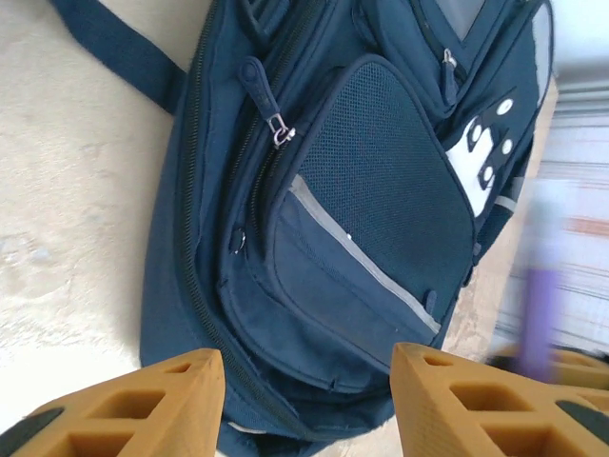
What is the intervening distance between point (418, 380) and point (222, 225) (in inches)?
4.98

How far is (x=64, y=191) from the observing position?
0.18 meters

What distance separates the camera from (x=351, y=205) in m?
0.22

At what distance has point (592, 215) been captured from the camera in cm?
66.0

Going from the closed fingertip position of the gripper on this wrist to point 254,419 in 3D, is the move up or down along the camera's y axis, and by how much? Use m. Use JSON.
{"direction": "down", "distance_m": 0.076}

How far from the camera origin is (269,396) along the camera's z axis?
0.634 ft

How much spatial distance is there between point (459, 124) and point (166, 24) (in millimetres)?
216

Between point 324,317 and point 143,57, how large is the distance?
169 mm

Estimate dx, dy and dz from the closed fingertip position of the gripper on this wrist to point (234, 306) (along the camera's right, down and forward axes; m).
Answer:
(-0.034, 0.006, 0.094)

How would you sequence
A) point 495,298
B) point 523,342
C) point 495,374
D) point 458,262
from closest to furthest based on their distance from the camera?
point 495,374 → point 523,342 → point 458,262 → point 495,298

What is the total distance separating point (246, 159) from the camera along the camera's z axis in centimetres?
18.2

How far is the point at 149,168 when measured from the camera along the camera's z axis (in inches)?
8.07

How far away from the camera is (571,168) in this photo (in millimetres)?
699

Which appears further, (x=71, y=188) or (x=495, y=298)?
(x=495, y=298)

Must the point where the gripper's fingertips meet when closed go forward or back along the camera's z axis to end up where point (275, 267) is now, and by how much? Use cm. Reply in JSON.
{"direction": "forward", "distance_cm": 8.6}

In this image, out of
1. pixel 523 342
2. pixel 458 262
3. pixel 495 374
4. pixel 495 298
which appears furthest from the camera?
pixel 495 298

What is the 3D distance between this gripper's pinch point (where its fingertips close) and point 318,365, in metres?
0.15

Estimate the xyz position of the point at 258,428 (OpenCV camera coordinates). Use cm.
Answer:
(-2.5, 12.0, 21.9)

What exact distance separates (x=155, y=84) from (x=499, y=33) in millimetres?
268

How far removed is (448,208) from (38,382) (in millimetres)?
293

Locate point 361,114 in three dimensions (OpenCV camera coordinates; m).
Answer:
(0.034, -0.062, 0.206)

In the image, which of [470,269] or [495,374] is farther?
[470,269]

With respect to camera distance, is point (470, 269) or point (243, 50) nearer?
point (243, 50)

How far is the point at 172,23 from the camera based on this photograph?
7.83 inches

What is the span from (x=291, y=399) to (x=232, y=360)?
7.6 centimetres

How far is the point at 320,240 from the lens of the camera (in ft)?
0.66

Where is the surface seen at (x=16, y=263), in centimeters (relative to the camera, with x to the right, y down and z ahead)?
(-13.3, 1.7, 17.1)
